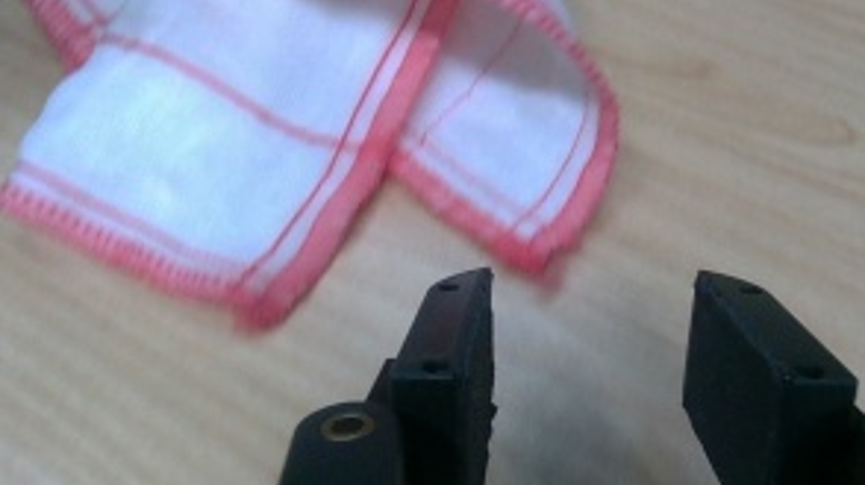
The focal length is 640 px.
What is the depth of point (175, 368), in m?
0.126
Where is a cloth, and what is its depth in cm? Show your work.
Position in the image: (298, 69)
Edges: (27, 136), (616, 136)
Size in pixels = 616 - 27 = 589 px
True size ≈ 13.2 cm
Distance = focal length × true size / size in pixels = 640 × 13.2 / 589 = 14.3 cm
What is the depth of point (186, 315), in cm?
13.2
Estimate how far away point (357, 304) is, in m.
0.135
